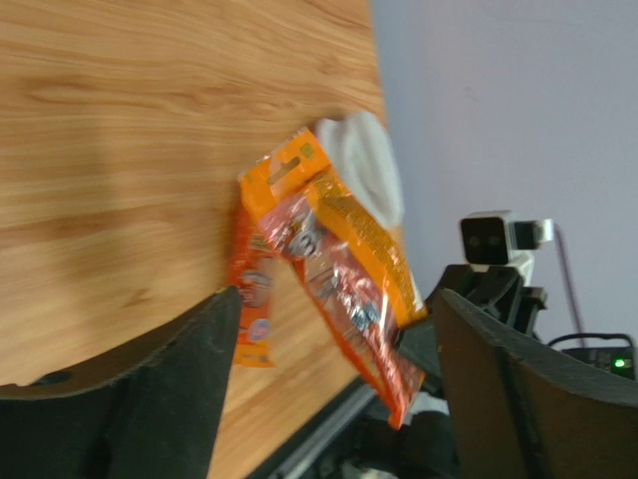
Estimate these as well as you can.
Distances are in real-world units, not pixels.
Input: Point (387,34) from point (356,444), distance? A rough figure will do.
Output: Around 66 centimeters
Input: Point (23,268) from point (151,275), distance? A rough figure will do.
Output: Around 9 centimeters
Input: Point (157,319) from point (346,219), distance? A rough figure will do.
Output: Around 20 centimeters
